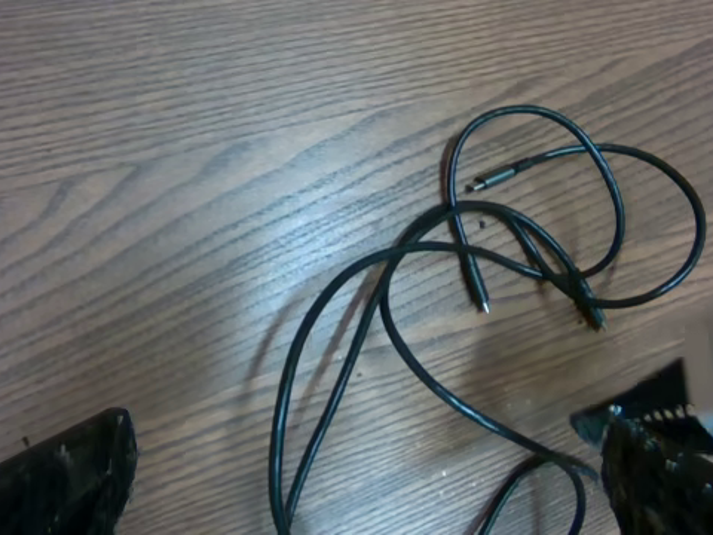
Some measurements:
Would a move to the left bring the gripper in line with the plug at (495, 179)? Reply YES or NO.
NO
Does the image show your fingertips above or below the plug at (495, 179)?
below
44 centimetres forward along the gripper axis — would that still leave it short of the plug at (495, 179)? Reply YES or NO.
NO
